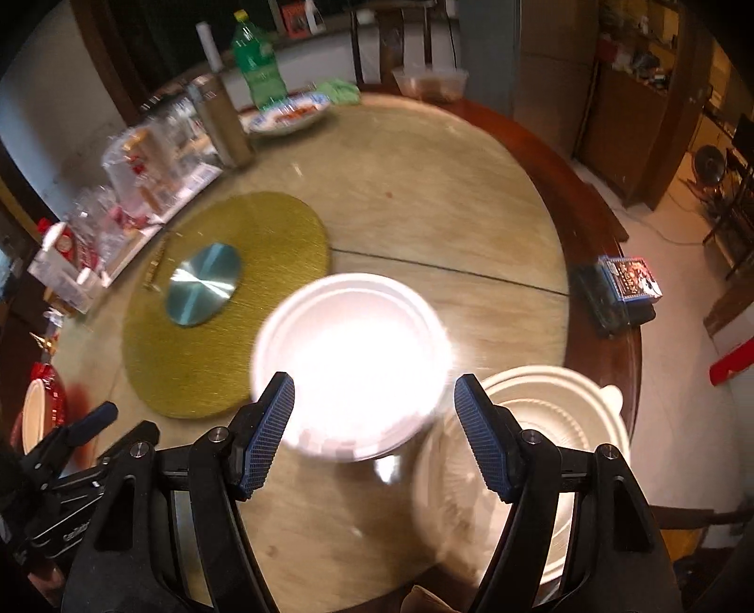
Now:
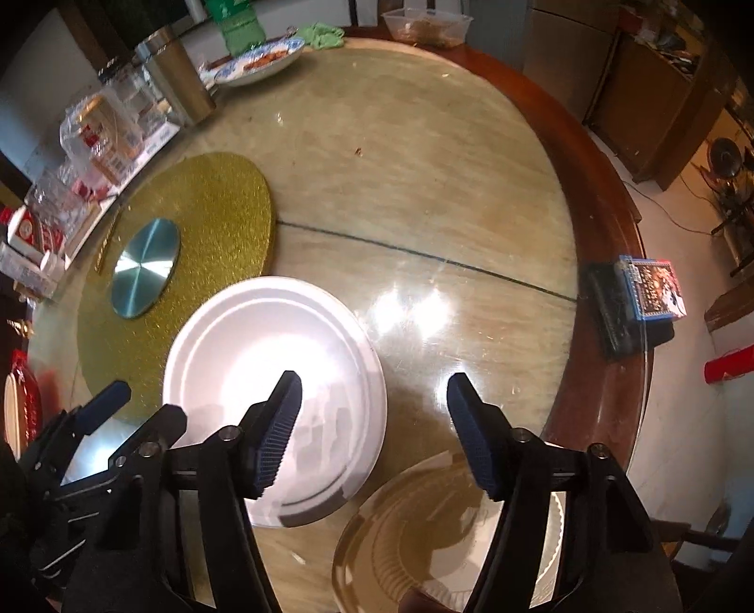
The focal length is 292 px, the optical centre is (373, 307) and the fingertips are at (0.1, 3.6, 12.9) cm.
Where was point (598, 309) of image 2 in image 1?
[585, 297]
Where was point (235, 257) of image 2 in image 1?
[298, 273]
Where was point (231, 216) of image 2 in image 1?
[289, 241]
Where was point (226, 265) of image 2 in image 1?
[290, 280]
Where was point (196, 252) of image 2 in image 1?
[258, 270]
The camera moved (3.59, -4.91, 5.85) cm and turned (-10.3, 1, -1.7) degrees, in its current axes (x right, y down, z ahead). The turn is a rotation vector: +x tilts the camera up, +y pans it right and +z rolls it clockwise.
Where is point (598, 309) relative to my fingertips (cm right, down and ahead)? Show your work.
Same point in image 1: (585, 297)
Lens distortion: large, but it has little effect on this depth
Corrected for the turn = (585, 297) rotated by (10.3, -1, 1.7) degrees = (583, 250)
Disparity in y = 250 - 309 = -59 px
Pixels from centre = 250 - 307 = -57 px
Depth = (focal length * move down - pixels from centre * move ahead) / disparity = (292 * (-4.91) - (-57) * 5.85) / (-59) = (-1433.72 - (-333.45)) / (-59) = -1100.27 / (-59) = 18.6 cm
Right of the camera ≈ 18.4 cm
Down from the camera ≈ 0.1 cm
Offset = (right, down, depth) - fingertips = (18.4, 0.1, 18.6) - (0.1, 3.6, 12.9) = (18.3, -3.5, 5.7) cm
Between the fingers? no
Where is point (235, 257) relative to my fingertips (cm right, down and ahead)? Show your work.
Same point in image 1: (298, 273)
Lens distortion: too large to triangulate
Estimated depth ≈ 22.9 cm
Right of the camera ≈ -11.8 cm
Down from the camera ≈ -4.4 cm
Offset = (right, down, depth) - fingertips = (-11.8, -4.4, 22.9) - (0.1, 3.6, 12.9) = (-11.9, -8.0, 10.0) cm
Between the fingers? no
